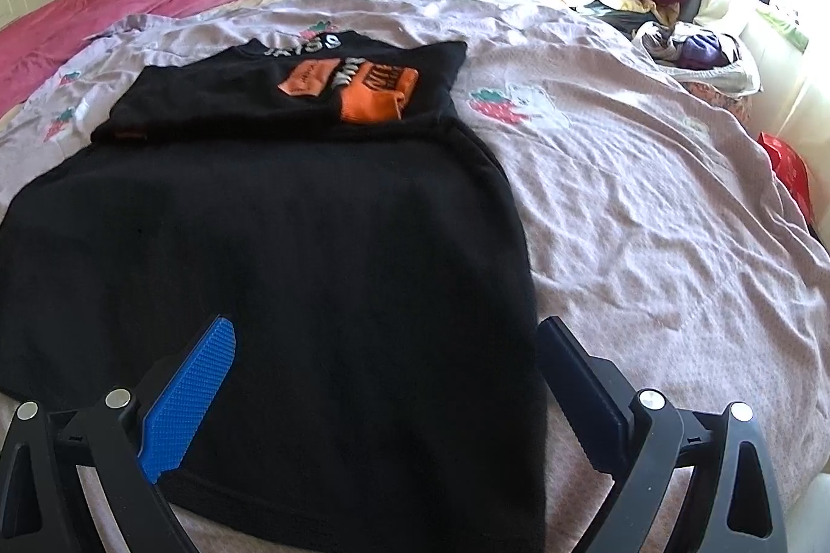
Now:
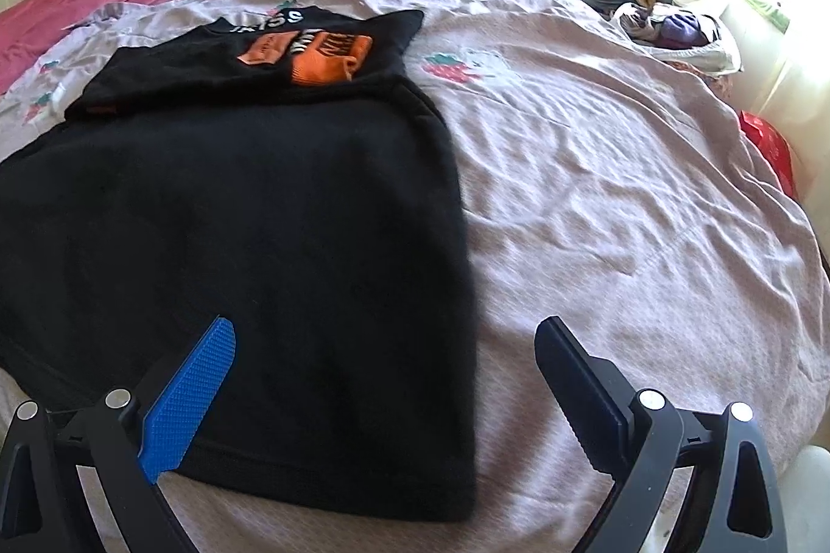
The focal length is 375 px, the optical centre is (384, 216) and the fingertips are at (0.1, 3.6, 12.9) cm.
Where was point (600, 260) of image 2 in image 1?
[652, 319]
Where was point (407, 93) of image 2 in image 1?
[463, 139]
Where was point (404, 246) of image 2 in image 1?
[476, 312]
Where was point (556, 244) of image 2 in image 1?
[614, 303]
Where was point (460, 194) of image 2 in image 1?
[527, 256]
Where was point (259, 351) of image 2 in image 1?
[329, 416]
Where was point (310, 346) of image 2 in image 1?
[383, 413]
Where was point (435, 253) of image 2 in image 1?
[506, 321]
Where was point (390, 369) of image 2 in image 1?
[465, 435]
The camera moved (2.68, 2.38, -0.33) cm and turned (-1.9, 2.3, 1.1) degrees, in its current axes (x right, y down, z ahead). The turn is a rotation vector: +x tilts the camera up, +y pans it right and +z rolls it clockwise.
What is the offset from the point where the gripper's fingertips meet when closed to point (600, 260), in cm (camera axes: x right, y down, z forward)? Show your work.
Same point in image 1: (652, 319)
Lens distortion: too large to triangulate
Depth by eye ≈ 17.0 cm
Right of the camera ≈ 11.1 cm
Down from the camera ≈ 2.3 cm
From the fingertips = (right, down, depth) - fingertips = (11.1, 2.3, 17.0) - (0.1, 3.6, 12.9) = (11.0, -1.3, 4.1) cm
Would closing now pinch that exact spot? no
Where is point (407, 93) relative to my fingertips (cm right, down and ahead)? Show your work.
Same point in image 1: (463, 139)
Lens distortion: small
Corrected for the turn = (463, 139) rotated by (1.9, -2.3, -1.1) degrees = (446, 125)
Shift in x = 446 - 407 = 39 px
Pixels from centre = 446 - 384 = 62 px
Depth = (focal length · move right - pixels from centre · move ahead) / shift = (375 · 2.68 - 62 · (-0.33)) / 39 = (1005 - (-20.46)) / 39 = 1025.46 / 39 = 26.3 cm
Right of the camera ≈ 1.7 cm
Down from the camera ≈ -9.0 cm
From the fingertips = (right, down, depth) - fingertips = (1.7, -9.0, 26.3) - (0.1, 3.6, 12.9) = (1.6, -12.6, 13.4) cm
Would closing now pinch that exact spot? no
